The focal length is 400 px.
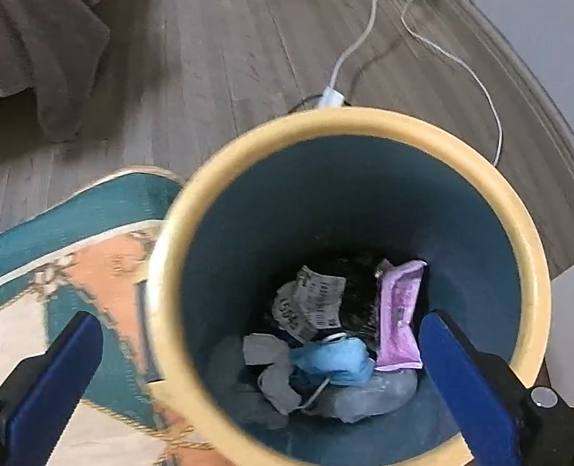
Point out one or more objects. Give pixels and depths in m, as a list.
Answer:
- bin (533,296): 0.217 m
- purple wrapper (398,318): 0.378 m
- blue mask (334,360): 0.367 m

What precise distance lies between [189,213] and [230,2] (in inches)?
29.53

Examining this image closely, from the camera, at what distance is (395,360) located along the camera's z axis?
359 mm

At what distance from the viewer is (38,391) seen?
0.07 metres

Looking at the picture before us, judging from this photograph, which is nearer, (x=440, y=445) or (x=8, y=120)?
(x=440, y=445)

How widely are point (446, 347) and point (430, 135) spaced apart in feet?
0.69

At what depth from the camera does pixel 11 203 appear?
612 millimetres

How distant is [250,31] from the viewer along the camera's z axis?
2.413ft

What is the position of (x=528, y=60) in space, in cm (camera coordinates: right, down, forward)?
(41.5, -28.1, 52.8)

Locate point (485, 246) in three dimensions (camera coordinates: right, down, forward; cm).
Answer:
(15.2, 1.2, 27.6)

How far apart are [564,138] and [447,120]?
20.4cm

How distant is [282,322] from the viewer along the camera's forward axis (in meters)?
0.42

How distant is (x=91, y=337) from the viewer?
99mm

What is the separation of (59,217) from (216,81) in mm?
475

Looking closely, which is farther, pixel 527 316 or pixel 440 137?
pixel 440 137

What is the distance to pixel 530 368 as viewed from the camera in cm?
19.6

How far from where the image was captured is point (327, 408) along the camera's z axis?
39.3 cm

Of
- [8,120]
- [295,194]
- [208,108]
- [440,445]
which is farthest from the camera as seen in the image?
[8,120]
